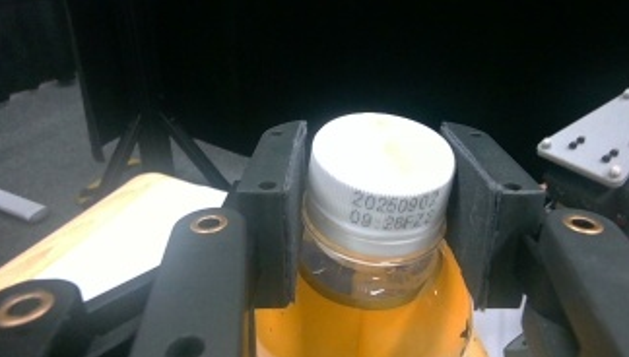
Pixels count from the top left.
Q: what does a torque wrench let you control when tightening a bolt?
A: how much torque is applied
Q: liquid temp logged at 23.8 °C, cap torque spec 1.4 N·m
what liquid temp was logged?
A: 23.8 °C
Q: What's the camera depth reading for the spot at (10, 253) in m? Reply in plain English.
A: The estimated depth of the spot at (10, 253) from the camera is 1.284 m.
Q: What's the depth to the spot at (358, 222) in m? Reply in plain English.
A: The spot at (358, 222) has a depth from the camera of 0.088 m.
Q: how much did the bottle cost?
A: can't tell from the photo
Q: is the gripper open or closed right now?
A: partly open, jaws either side of the cap
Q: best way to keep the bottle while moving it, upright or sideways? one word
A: Upright
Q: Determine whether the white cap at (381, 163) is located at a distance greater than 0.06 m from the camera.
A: Yes.
